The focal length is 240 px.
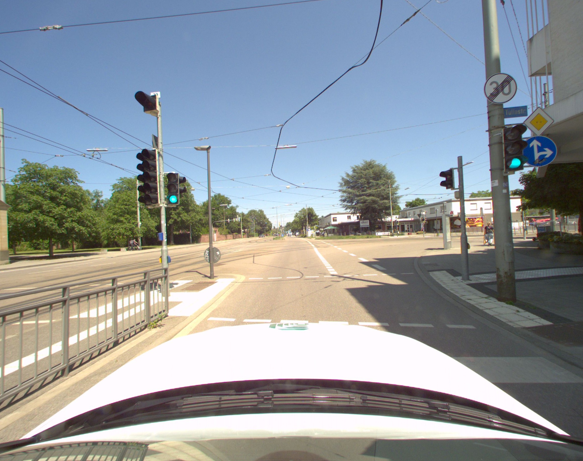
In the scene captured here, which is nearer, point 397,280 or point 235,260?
point 397,280

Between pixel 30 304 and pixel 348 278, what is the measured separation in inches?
337

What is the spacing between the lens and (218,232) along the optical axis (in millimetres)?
69421

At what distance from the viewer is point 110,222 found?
3369cm

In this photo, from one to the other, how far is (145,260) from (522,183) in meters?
22.4

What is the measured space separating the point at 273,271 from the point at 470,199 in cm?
5647

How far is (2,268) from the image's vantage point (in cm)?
1585

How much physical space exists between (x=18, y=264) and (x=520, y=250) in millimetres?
32784

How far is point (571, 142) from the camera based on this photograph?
6.27 meters

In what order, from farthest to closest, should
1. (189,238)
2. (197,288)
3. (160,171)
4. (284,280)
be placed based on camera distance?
1. (189,238)
2. (284,280)
3. (197,288)
4. (160,171)

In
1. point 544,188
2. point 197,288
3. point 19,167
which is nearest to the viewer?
point 197,288

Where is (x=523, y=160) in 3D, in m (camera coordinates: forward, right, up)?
(4.77, 4.45, 1.31)

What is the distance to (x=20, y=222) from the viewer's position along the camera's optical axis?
20.1 meters

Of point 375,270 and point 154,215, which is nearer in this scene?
point 375,270

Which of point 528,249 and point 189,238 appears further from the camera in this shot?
point 189,238

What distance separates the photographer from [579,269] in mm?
6886

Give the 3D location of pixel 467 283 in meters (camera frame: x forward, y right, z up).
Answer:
(6.51, 4.62, -1.38)

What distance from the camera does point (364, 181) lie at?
2232 inches

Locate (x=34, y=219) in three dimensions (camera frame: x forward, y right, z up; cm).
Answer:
(2150, -2335, 96)

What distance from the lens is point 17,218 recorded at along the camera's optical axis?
63.9ft

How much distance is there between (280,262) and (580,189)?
1318 centimetres

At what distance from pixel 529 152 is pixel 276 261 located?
1062 centimetres

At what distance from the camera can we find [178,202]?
6.28 meters
